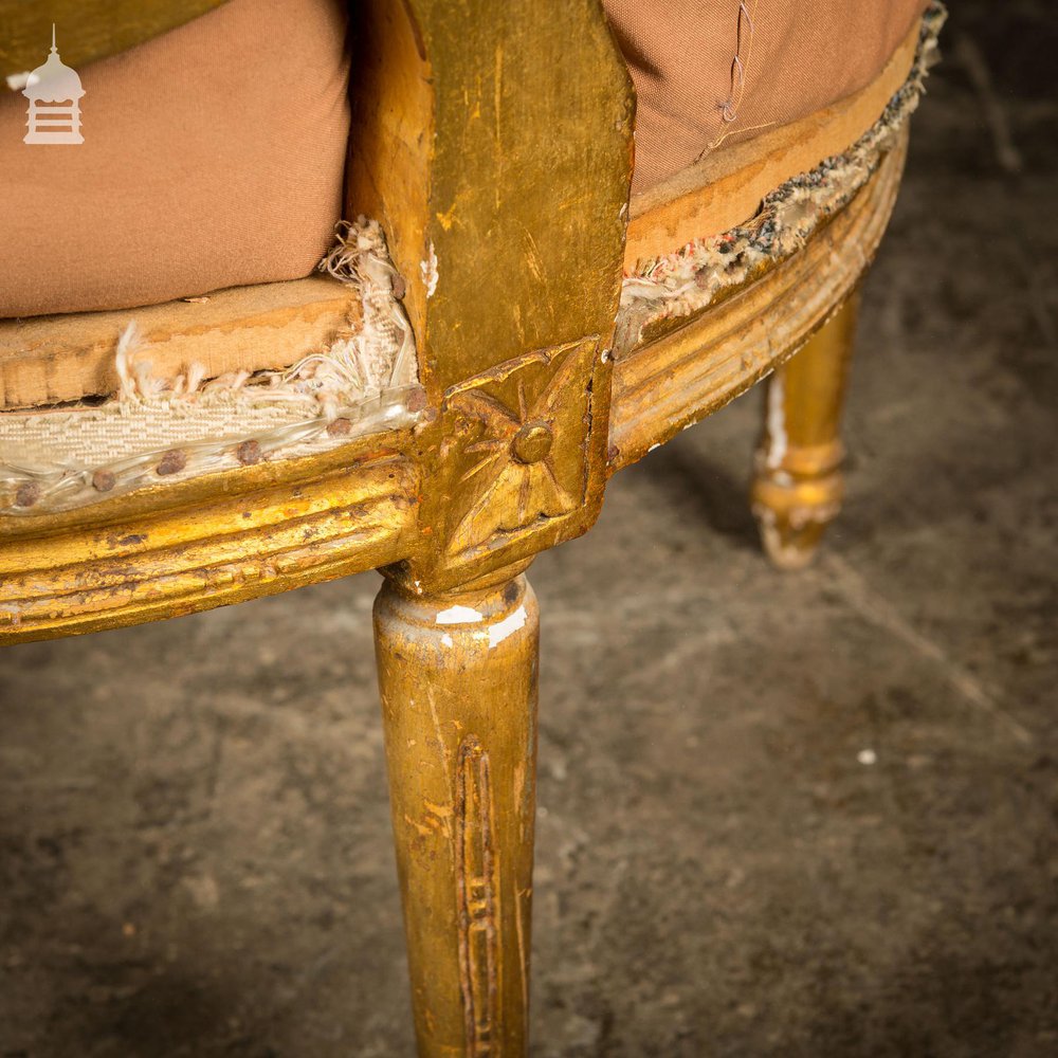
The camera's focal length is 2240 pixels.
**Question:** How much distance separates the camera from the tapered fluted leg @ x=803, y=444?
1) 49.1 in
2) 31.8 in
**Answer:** 1

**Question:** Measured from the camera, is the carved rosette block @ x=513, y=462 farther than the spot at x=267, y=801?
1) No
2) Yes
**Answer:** 1

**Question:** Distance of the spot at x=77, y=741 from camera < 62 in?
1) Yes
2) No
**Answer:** 1

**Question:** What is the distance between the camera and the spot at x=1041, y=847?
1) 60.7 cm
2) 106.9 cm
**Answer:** 2

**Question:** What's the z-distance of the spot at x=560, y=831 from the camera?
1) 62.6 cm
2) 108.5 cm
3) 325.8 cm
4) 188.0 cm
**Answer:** 2

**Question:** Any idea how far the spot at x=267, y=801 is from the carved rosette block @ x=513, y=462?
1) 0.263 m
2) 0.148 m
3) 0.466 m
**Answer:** 3

